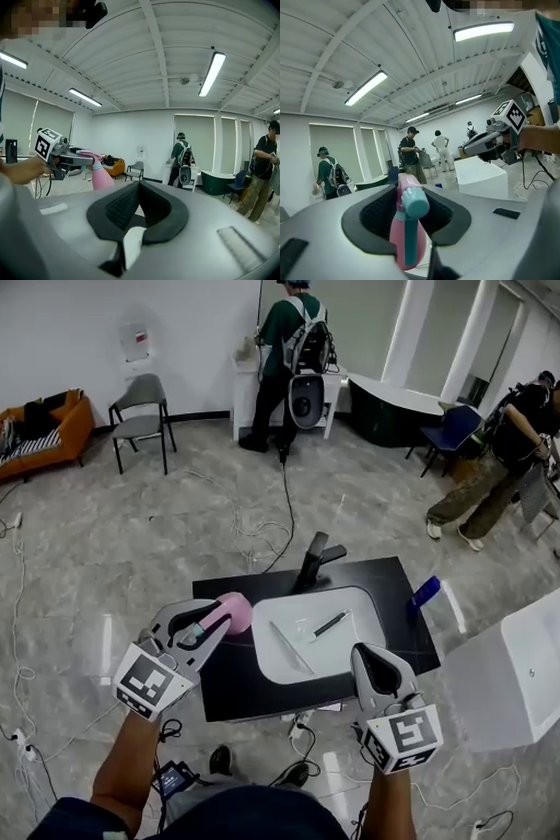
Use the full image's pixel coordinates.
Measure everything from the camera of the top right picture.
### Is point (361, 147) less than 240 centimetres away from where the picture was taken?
no

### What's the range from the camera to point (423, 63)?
168.7 centimetres

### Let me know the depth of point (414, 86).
224.4 centimetres

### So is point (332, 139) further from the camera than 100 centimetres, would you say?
yes

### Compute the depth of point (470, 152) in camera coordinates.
25.9 centimetres

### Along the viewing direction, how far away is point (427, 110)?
454.1 centimetres

